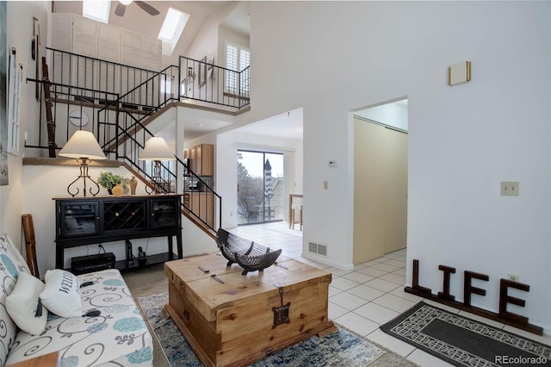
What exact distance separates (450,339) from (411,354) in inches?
17.2

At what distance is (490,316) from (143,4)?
7.37m

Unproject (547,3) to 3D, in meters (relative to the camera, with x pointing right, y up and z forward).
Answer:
(2.25, 1.48, 2.23)

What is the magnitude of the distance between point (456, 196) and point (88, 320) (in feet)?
10.7

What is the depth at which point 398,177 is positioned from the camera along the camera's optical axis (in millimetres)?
4855

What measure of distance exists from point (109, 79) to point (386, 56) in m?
6.22

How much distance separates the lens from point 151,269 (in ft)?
12.5

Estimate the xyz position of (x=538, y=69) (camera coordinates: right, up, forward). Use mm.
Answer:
(2223, 964, 2275)

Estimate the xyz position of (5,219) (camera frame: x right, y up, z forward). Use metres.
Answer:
(-2.37, -0.31, 2.36)

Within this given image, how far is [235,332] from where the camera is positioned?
1.75m

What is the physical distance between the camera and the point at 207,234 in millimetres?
4625

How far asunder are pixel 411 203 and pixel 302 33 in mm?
3254

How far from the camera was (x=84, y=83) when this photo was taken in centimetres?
611

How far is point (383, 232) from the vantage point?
15.1 ft

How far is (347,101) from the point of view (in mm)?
3783

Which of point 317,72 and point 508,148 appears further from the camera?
point 317,72

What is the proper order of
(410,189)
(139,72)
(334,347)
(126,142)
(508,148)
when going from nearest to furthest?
(334,347)
(508,148)
(410,189)
(126,142)
(139,72)

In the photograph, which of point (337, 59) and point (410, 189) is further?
point (337, 59)

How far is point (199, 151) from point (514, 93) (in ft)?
21.5

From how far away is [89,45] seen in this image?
243 inches

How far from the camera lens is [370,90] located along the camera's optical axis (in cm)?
351

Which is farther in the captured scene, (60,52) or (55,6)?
(55,6)

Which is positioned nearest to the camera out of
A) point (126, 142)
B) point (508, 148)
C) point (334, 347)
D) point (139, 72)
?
point (334, 347)
